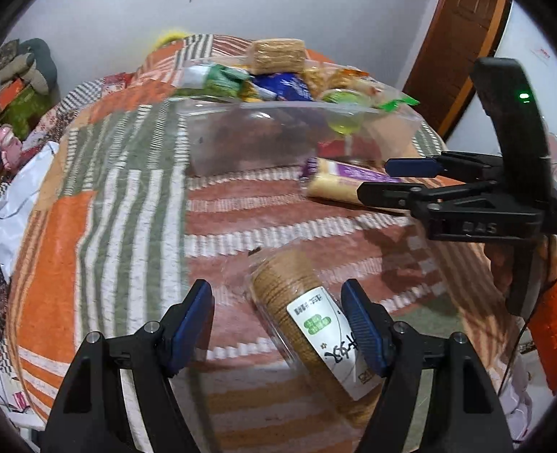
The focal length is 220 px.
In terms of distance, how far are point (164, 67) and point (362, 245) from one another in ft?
1.95

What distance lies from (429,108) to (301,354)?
7.335 feet

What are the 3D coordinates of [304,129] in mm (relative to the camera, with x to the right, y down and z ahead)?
(22, -82, 176)

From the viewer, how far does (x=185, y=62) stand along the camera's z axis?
39.1 centimetres

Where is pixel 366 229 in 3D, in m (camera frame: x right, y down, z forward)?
(0.072, 0.002, 0.173)

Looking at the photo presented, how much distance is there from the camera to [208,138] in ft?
0.52

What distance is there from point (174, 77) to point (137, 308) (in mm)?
462

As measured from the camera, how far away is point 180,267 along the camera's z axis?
5.27 inches

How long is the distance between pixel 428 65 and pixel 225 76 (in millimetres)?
2270

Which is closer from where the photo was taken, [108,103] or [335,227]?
[335,227]

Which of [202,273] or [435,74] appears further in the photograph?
[435,74]

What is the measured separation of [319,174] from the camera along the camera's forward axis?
177mm

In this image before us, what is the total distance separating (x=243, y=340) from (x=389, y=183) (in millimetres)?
135

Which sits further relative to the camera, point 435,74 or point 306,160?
point 435,74

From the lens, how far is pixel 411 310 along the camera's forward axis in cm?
13.1

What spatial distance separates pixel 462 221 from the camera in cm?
8.6

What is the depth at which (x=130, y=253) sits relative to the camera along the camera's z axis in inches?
5.18

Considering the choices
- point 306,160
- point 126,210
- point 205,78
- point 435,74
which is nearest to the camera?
point 205,78

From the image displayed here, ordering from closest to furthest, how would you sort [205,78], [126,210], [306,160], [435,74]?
[205,78]
[126,210]
[306,160]
[435,74]

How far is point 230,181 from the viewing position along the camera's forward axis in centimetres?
18.8

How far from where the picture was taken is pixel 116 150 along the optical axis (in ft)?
0.64

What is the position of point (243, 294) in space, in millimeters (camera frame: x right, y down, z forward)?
(-21, 42, 130)

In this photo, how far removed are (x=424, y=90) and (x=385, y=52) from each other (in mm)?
505
